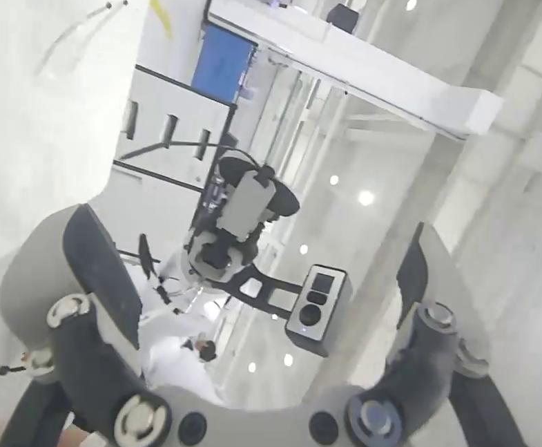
camera range to pixel (204,180): 1.2 metres.
depth reading for pixel (78,111): 0.4 metres.
distance between pixel (496,76) and pixel (389,4): 2.0 metres.
d(pixel (402,39), pixel (456,65)): 1.1 metres.
